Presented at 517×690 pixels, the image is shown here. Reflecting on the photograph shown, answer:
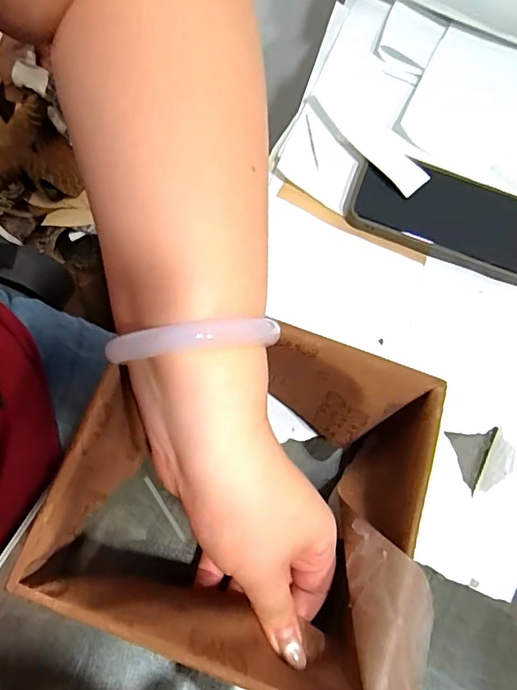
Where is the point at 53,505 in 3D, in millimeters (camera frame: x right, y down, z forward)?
(-102, 79, 228)

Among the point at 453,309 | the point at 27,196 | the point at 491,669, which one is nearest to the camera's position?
the point at 491,669

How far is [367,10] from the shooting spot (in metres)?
0.532

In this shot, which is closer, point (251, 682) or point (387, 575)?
point (251, 682)

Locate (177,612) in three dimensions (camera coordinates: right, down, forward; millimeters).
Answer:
(-41, 134, 235)

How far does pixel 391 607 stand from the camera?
235 millimetres

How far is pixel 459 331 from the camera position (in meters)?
0.401

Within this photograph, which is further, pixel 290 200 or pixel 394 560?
pixel 290 200

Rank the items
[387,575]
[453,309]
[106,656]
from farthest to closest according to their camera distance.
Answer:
[453,309], [106,656], [387,575]

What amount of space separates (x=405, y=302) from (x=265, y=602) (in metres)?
0.257

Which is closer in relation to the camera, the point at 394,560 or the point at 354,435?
the point at 394,560

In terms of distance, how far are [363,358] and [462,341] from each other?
0.148m

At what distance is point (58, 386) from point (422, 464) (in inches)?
13.80

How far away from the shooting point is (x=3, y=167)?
752 mm

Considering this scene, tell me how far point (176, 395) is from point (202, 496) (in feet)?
0.156

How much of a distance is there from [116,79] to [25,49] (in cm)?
70.2

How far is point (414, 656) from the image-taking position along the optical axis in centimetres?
23.7

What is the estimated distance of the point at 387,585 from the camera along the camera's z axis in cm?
24.0

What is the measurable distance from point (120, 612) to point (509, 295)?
0.361 meters

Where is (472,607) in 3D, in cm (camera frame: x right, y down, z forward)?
(13.4, 16.9, 32.0)

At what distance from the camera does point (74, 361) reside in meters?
0.485

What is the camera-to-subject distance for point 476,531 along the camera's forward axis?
0.336 meters

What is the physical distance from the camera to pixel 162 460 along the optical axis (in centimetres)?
23.4
